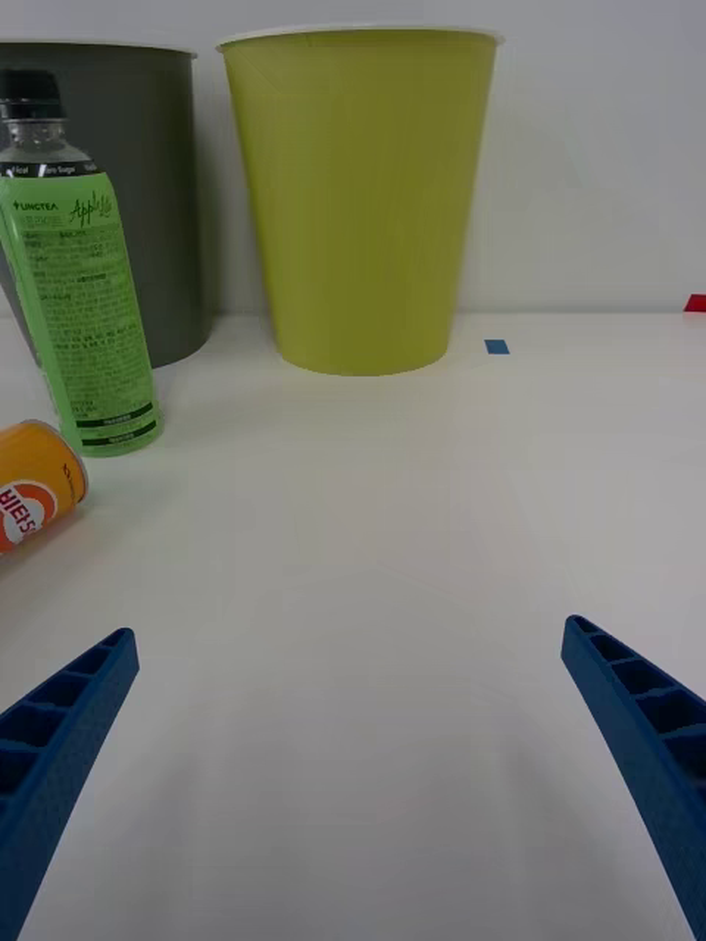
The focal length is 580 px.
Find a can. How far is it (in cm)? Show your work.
Location: (33, 481)
Endpoints: (44, 422), (44, 528)
Size in the image = 528 - 422 = 106 px
Actual size ≈ 5.4 cm
Distance from the camera = focal length × actual size / size in the image = 580 × 5.4 / 106 = 29.5 cm
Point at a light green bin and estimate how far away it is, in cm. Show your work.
Location: (362, 193)
Endpoints: (358, 27), (358, 375)
Size in the image = 375 - 27 = 348 px
Actual size ≈ 23.1 cm
Distance from the camera = focal length × actual size / size in the image = 580 × 23.1 / 348 = 38.5 cm
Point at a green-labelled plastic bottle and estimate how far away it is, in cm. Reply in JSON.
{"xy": [77, 280], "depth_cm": 30.8}
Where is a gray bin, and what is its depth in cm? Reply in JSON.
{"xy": [138, 177], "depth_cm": 42.1}
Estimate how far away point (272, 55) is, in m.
0.36
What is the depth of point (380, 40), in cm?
34.2
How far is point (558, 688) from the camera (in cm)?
21.8
